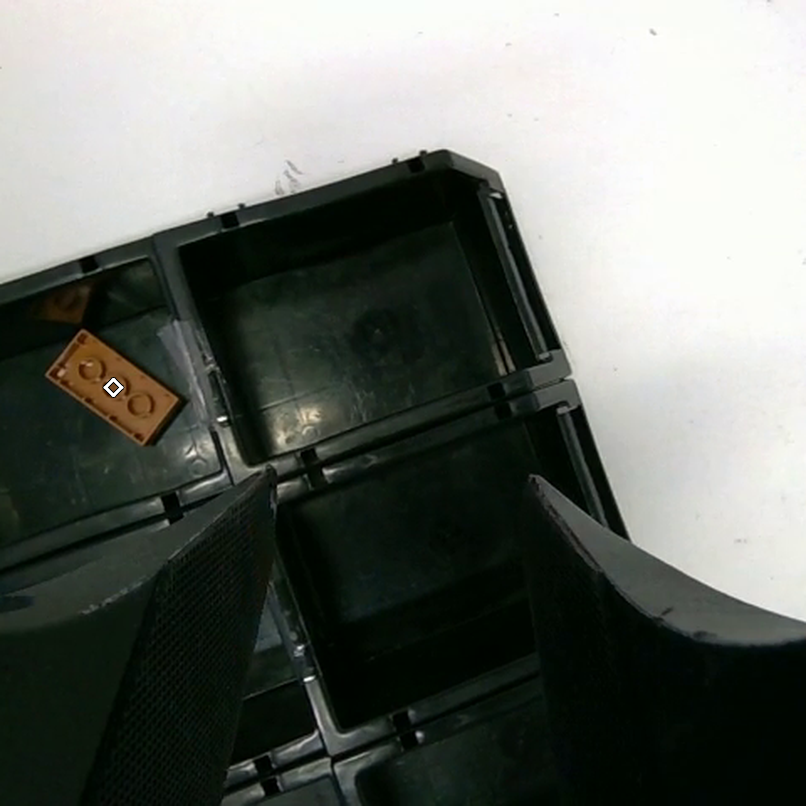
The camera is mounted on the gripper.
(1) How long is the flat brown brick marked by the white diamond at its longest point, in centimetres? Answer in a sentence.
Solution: At full length, the flat brown brick marked by the white diamond measures close to 6.7 centimetres.
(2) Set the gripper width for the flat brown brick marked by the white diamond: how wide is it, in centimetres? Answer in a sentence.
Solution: The true width of the flat brown brick marked by the white diamond is 3.3 centimetres.
